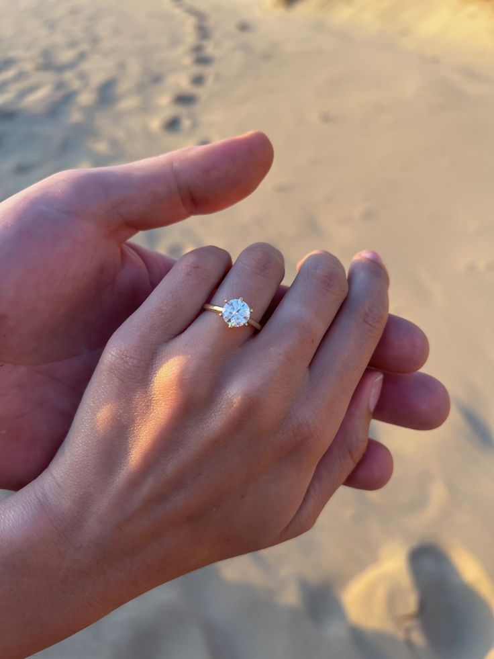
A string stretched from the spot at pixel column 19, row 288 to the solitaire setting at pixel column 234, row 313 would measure 2.9 inches.
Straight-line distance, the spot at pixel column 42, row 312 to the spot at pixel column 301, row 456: 3.8 inches.
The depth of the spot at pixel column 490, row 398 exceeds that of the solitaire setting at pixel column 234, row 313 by 4.3 inches.
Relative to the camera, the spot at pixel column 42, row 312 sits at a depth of 11.6 inches.
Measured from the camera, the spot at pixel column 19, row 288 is 11.4 inches away.
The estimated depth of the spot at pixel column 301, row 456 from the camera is 10.5 inches.
